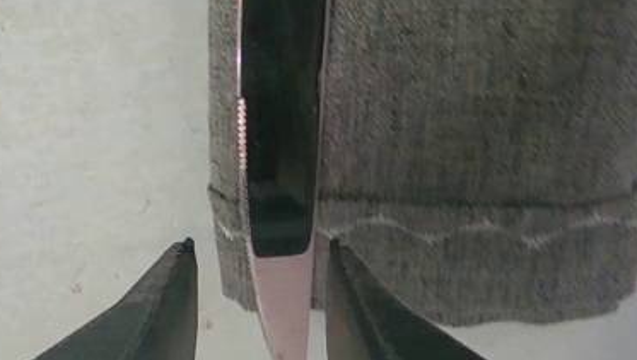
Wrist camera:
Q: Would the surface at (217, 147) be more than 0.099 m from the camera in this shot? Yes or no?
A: Yes
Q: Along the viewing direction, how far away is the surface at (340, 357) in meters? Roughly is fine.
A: Approx. 0.12 m
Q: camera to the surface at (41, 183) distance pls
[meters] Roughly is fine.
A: Approx. 0.17 m
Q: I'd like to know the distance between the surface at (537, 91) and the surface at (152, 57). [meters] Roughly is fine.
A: Approx. 0.08 m
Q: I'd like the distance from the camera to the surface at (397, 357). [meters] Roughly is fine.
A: Approx. 0.09 m
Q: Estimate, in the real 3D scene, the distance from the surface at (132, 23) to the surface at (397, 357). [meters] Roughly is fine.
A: Approx. 0.10 m
